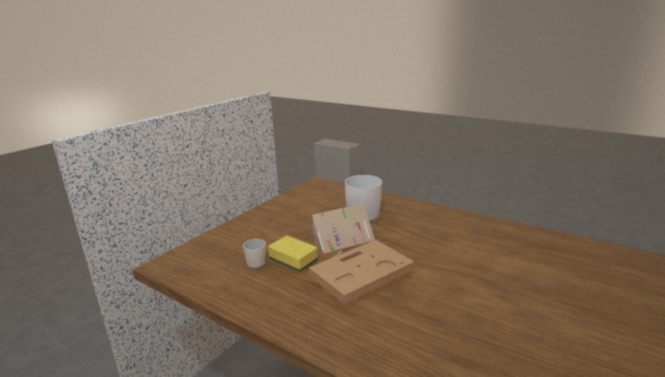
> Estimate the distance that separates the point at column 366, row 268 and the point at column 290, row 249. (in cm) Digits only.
19.5
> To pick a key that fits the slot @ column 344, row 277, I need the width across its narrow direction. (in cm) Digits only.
1.9
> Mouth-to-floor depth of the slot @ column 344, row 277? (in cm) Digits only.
0.6
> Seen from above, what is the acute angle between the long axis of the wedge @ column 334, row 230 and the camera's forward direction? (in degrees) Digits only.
66
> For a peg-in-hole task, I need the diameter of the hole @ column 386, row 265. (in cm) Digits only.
4.6
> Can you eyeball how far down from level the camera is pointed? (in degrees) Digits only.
22
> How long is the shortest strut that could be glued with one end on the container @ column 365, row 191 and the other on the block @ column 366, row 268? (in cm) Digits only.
15.3
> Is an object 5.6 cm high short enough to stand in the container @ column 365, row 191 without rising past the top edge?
yes
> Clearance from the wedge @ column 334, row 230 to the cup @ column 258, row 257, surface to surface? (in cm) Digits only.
13.9
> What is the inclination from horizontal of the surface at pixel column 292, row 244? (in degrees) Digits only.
0
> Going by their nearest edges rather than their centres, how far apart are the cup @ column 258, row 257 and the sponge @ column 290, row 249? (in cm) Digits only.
0.8
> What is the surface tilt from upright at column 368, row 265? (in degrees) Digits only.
90
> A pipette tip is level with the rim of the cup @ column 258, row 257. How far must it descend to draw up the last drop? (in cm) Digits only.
4.6
